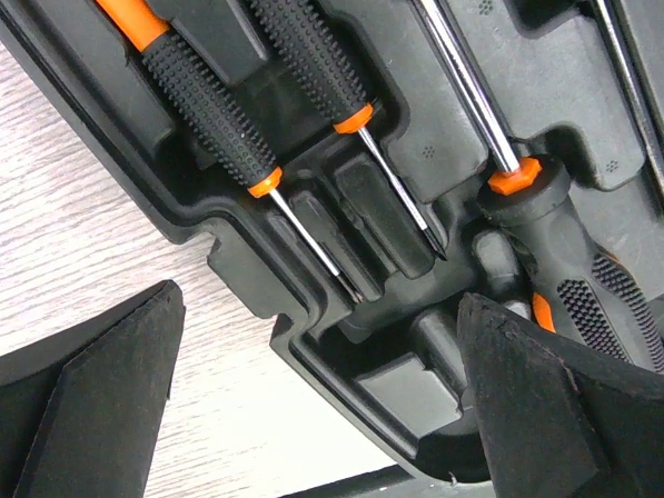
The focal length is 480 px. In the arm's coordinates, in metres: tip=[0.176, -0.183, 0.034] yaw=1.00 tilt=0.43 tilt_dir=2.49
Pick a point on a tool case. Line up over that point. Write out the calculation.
Tool case: pixel (376, 346)
Where the gripper would land: (318, 300)
Offset right in the image ≈ 0.021 m
Offset up in the image ≈ -0.026 m
Image right, in the arm's axes = (cos(yaw), sin(yaw)) = (cos(1.00), sin(1.00)) = (0.540, 0.841)
Image up, in the arm's axes = (-sin(yaw), cos(yaw)) = (-0.841, 0.540)
Move = offset right × image right + offset up × image up = 0.021 × (0.540, 0.841) + (-0.026) × (-0.841, 0.540) = (0.033, 0.004) m
Goal = tip + move = (0.176, -0.183) + (0.033, 0.004) = (0.209, -0.179) m
Distance to move = √(0.033² + 0.004²) = 0.033 m
Lined up to begin with (within 0.02 m)? 0.033 ≥ 0.02, so no
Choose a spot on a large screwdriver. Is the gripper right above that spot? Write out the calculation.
Large screwdriver: pixel (182, 73)
Where the gripper would land: (318, 300)
Offset right in the image ≈ -0.029 m
Offset up in the image ≈ 0.068 m
Image right, in the arm's axes = (cos(yaw), sin(yaw)) = (cos(1.00), sin(1.00)) = (0.540, 0.841)
Image up, in the arm's axes = (-sin(yaw), cos(yaw)) = (-0.841, 0.540)
Move = offset right × image right + offset up × image up = -0.029 × (0.540, 0.841) + 0.068 × (-0.841, 0.540) = (-0.073, 0.012) m
Goal = tip + move = (0.176, -0.183) + (-0.073, 0.012) = (0.103, -0.171) m
Distance to move = √((-0.073)² + 0.012²) = 0.074 m
Lined up (within 0.02 m)? 0.074 ≥ 0.02, so no
